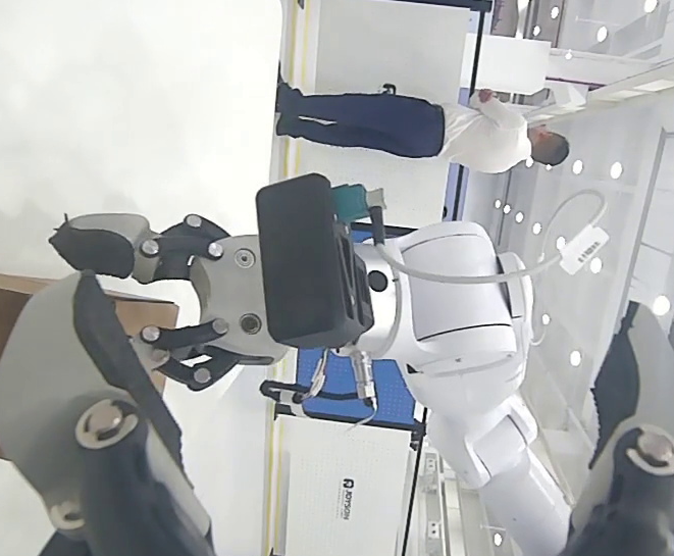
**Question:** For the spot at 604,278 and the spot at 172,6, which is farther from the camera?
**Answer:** spot at 604,278

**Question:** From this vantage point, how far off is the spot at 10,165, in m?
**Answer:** 0.295

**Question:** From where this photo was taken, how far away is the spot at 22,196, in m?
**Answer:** 0.308

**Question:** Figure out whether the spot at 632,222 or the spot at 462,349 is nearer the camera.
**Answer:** spot at 462,349

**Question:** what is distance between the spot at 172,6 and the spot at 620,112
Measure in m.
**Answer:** 5.964

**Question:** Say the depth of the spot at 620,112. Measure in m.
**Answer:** 5.145

